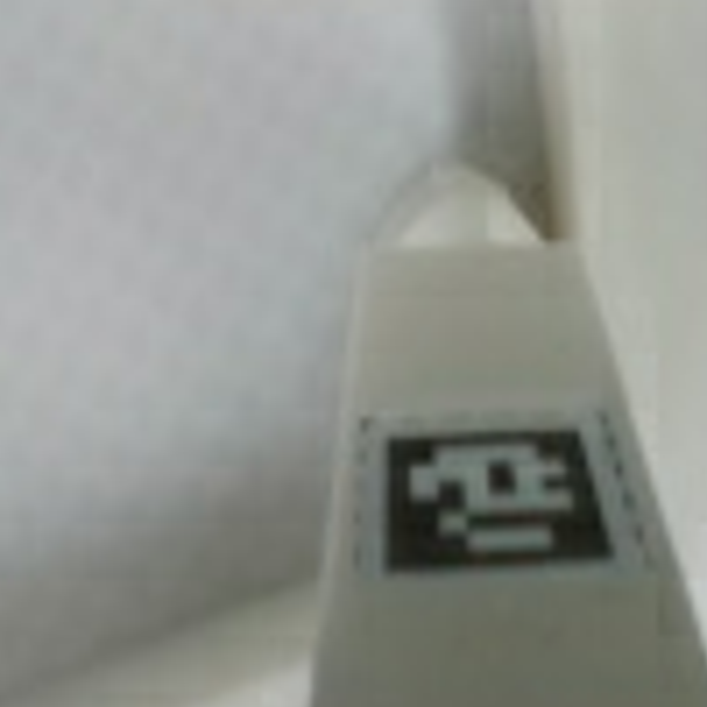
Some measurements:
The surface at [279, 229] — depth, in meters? About 0.194 meters from the camera.
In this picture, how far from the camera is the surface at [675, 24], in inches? Estimated at 6.5 inches.
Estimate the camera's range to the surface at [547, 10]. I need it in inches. Approximately 7.0 inches.
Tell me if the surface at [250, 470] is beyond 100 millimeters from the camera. Yes.
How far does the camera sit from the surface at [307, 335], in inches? About 7.7 inches.
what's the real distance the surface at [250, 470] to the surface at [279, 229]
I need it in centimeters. I get 2.4 centimeters.
